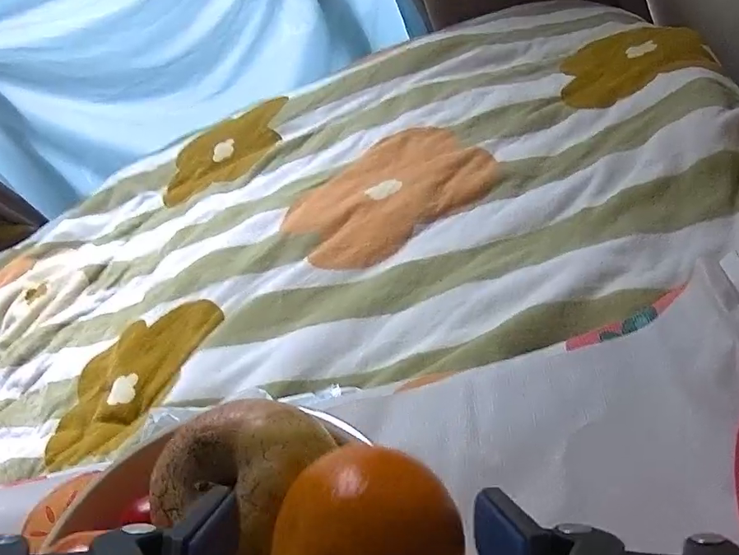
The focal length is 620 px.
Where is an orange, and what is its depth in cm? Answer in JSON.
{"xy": [369, 526], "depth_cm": 12.9}
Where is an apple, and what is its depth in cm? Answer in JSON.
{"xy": [245, 445], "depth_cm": 19.9}
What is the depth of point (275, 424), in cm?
20.3
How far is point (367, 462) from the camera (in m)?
0.141
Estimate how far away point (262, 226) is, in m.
0.837
